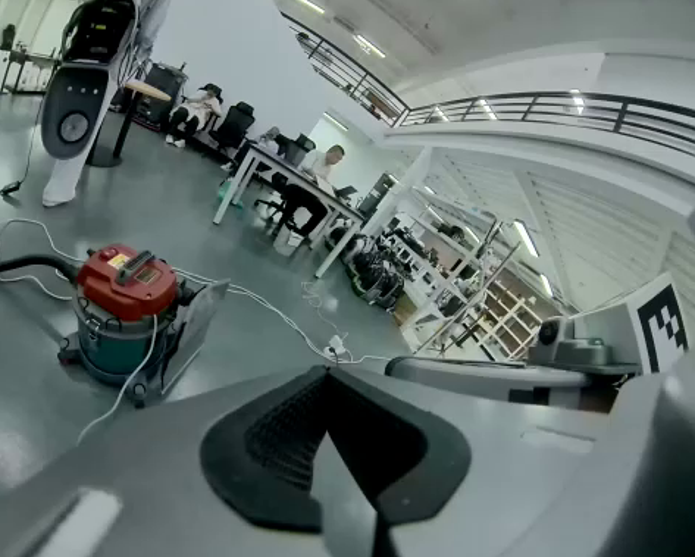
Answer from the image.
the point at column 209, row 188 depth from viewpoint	2.12m
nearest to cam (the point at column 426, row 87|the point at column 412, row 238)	the point at column 412, row 238
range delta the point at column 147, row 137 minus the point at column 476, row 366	1.88m
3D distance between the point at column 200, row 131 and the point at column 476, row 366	4.43m
